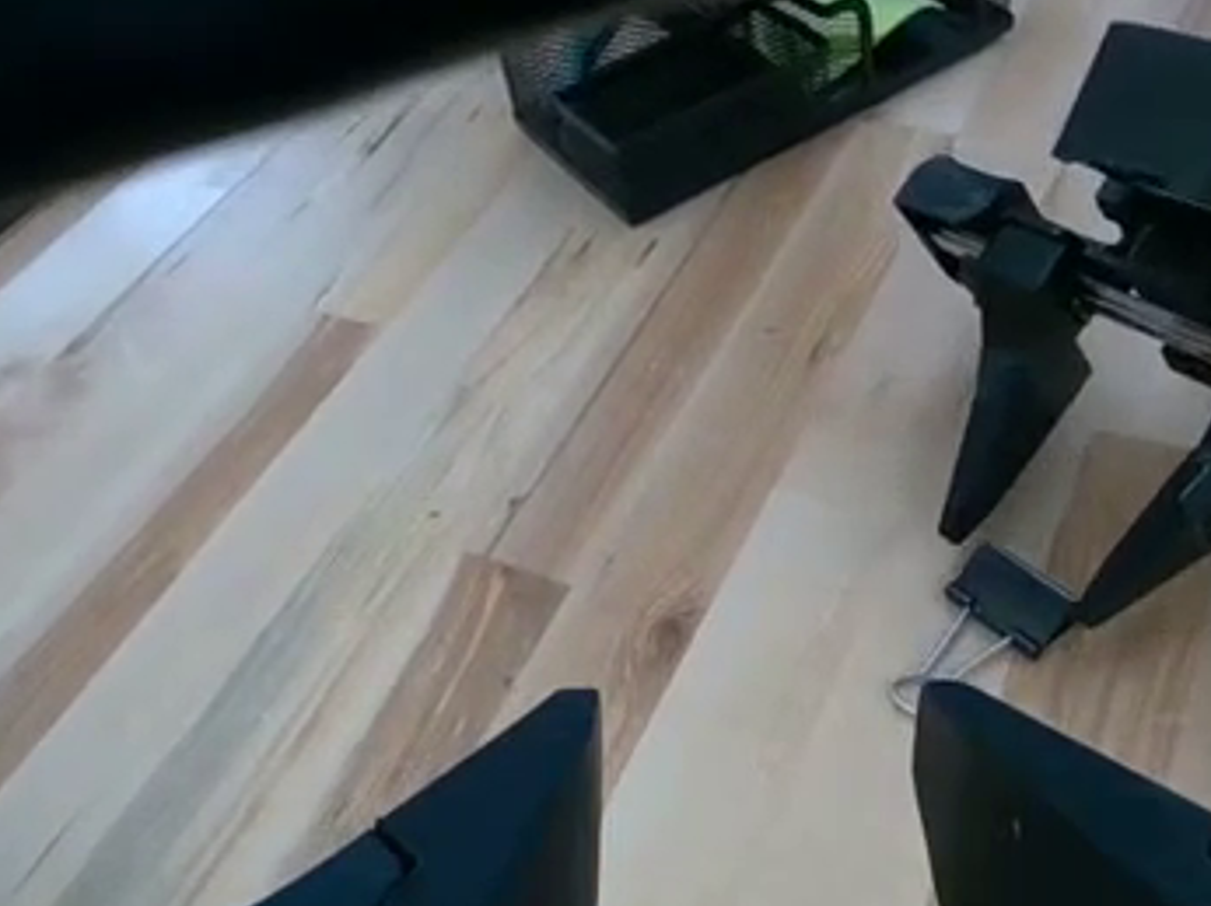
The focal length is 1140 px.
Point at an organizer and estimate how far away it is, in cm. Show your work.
Position in the image: (673, 92)
Edge pixels: (536, 141), (1010, 17)
Size in the image = sqrt((1010 - 536)^2 + (141 - 17)^2) = 490 px
Real size: about 22.5 cm
Depth = focal length * real size / size in the image = 1140 * 22.5 / 490 = 52.3 cm
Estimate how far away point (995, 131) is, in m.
0.476
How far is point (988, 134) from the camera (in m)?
0.474
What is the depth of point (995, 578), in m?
0.333
